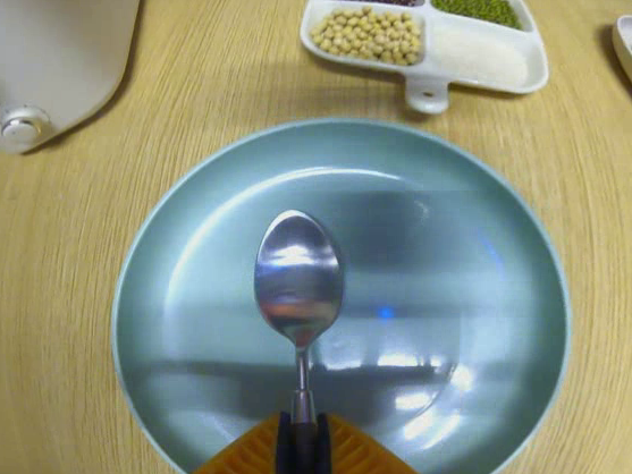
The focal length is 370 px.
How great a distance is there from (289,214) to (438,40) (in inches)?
6.30

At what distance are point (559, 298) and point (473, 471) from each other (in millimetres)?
99

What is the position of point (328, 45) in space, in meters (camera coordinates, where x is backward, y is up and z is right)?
(-0.203, 0.137, 0.008)

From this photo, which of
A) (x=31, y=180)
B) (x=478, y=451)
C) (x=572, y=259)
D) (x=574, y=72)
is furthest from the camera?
(x=31, y=180)

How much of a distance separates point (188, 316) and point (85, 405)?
108mm

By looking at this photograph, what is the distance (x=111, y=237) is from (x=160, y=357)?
9.0 centimetres

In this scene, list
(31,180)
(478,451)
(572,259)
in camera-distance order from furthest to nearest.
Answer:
(31,180) > (572,259) > (478,451)

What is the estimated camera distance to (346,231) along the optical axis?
0.17 m

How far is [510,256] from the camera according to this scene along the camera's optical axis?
15.7 cm

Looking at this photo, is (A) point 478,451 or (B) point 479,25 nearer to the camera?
(A) point 478,451

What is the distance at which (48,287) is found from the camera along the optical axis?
197 millimetres

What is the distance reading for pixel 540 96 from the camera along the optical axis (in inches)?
7.57

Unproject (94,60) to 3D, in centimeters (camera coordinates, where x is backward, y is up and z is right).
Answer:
(-18.4, 13.6, -14.1)

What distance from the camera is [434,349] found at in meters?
0.16

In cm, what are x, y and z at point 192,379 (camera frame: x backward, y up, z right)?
(-16.3, -7.9, -6.1)

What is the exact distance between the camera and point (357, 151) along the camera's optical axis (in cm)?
17.2

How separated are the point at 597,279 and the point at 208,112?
255mm

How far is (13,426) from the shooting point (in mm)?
176

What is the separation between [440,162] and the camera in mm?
162

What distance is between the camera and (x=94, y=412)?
174 millimetres

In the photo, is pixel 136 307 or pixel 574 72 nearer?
pixel 136 307

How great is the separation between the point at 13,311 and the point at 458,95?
1.119 feet

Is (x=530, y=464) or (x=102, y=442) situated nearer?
(x=530, y=464)
